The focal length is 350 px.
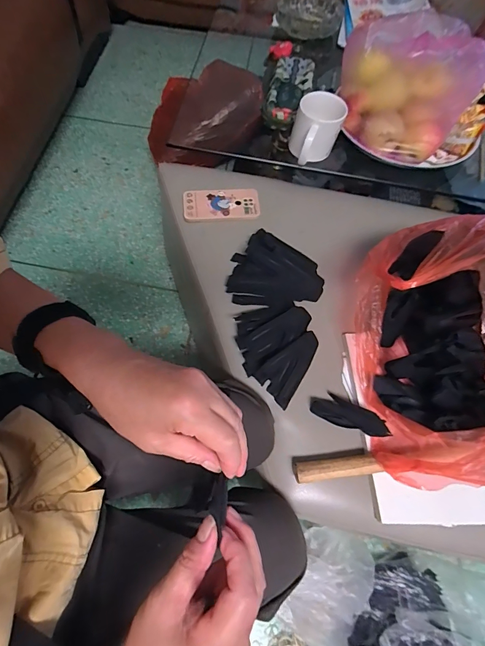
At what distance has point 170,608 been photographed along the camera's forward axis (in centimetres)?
22.3

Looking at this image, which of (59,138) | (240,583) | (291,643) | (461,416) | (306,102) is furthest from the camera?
(59,138)

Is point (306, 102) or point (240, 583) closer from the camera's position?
point (240, 583)

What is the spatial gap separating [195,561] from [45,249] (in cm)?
102.6

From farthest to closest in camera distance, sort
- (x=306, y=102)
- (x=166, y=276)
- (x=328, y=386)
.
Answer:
(x=166, y=276)
(x=306, y=102)
(x=328, y=386)

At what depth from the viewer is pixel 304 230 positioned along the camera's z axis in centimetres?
69.7

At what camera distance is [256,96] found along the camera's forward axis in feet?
3.208

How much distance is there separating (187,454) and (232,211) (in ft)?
1.778

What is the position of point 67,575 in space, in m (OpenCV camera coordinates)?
(-0.174, 0.246, 0.327)

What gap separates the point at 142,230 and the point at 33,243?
33.4 centimetres

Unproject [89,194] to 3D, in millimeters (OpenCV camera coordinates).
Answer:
(-514, -427, 1094)

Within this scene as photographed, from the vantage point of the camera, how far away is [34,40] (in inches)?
33.26

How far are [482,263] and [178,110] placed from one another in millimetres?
836

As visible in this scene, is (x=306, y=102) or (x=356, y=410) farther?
(x=306, y=102)

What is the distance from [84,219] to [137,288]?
1.003ft

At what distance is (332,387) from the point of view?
0.600 metres

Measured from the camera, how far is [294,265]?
24.91 inches

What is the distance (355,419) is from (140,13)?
1654mm

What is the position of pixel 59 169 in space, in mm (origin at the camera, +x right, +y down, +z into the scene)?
(-623, -515, 1094)

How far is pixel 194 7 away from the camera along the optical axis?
1.333 meters

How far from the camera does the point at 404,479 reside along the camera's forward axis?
1.655ft

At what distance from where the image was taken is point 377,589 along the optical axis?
0.747 meters

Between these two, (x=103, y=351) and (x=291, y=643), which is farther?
(x=291, y=643)
